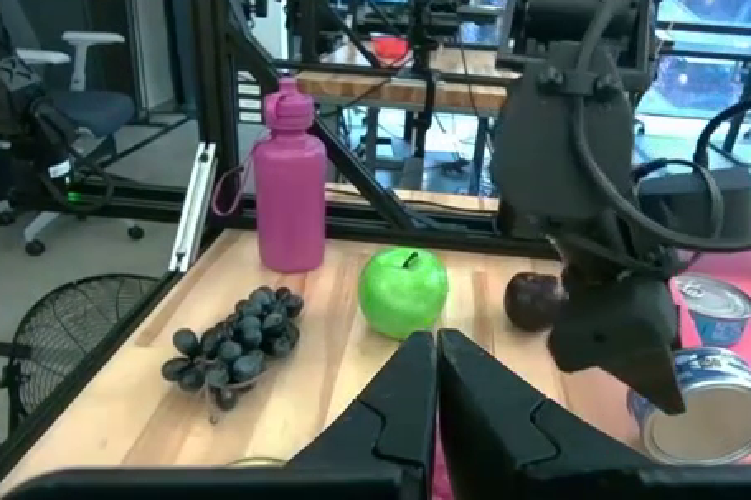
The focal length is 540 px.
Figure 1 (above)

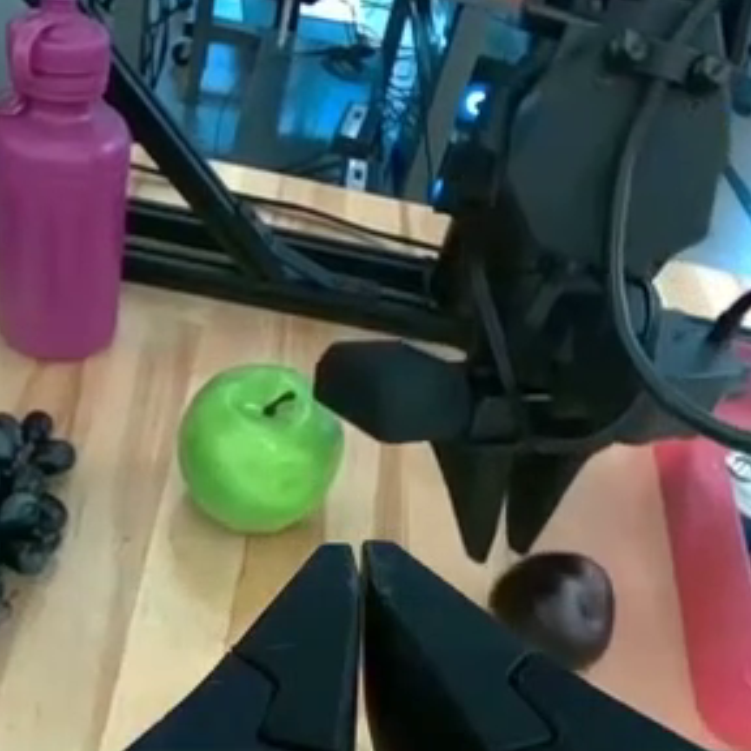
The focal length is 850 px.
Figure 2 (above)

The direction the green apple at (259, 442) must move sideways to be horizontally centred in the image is right.
